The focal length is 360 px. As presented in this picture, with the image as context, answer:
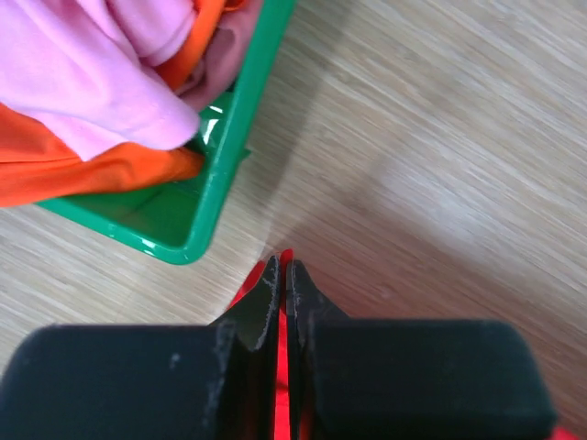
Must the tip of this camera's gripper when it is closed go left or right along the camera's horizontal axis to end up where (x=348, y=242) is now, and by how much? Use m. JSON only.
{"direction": "right", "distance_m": 0.040}

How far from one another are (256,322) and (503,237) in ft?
0.687

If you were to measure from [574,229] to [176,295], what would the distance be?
0.920ft

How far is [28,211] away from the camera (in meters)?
0.271

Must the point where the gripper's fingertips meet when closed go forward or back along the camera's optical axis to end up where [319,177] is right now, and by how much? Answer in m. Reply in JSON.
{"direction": "forward", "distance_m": 0.084}

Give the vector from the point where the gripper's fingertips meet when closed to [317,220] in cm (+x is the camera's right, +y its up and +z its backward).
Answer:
(1.9, 1.9, -9.5)

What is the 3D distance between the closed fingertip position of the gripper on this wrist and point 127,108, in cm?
9.8

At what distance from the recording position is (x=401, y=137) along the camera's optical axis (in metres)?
0.218

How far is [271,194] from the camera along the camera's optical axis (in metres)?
0.241

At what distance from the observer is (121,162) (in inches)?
8.21

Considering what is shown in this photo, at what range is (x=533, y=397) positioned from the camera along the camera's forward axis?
3.0 cm

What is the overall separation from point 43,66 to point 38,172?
63 millimetres

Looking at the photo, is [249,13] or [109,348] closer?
[109,348]

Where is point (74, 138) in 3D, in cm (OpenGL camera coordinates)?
(-10.8, 4.1, -17.5)

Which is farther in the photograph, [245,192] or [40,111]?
[245,192]

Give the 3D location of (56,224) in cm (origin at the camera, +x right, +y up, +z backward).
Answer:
(-18.2, -0.2, -27.2)

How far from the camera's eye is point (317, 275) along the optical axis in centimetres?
26.0

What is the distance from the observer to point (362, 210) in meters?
0.238

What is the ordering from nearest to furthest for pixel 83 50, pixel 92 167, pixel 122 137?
pixel 83 50
pixel 122 137
pixel 92 167

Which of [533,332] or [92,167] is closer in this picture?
[92,167]

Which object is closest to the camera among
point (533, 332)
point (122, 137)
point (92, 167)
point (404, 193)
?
point (122, 137)

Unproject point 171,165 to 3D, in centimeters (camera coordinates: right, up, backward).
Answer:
(-7.3, 3.4, -21.4)

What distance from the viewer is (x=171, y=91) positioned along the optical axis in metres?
0.163

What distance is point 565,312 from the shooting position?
24.5cm

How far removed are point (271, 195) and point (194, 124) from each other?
0.287ft

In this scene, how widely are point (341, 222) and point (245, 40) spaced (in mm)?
126

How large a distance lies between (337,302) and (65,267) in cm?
21.8
